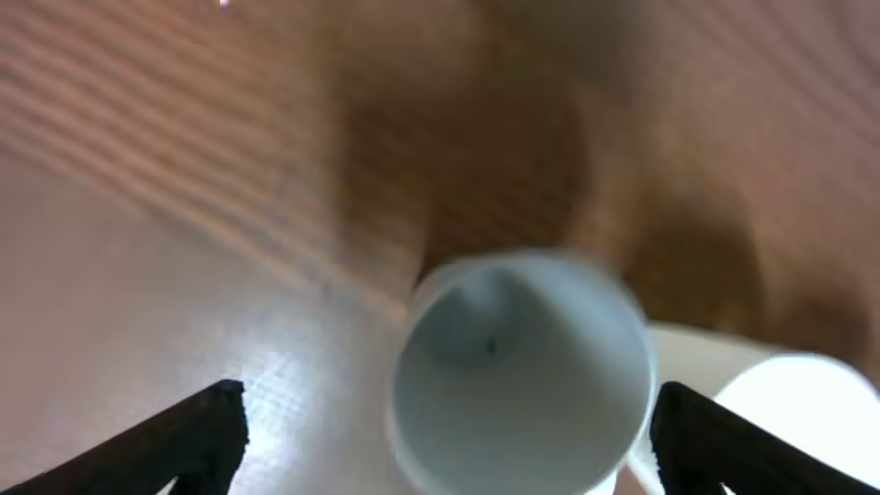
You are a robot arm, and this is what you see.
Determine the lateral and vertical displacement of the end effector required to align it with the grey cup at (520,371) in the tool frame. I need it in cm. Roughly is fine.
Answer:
The sideways and vertical offset from the gripper's axis to the grey cup at (520,371) is 3 cm to the right and 6 cm down.
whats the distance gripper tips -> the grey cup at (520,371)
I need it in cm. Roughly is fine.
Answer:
It's 11 cm.
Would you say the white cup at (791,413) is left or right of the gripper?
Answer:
Right, judging by the image.
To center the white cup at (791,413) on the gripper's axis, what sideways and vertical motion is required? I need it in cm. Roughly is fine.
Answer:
Shift 12 cm to the right and 4 cm down.
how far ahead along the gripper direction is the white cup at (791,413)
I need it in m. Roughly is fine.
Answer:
Close to 0.04 m.
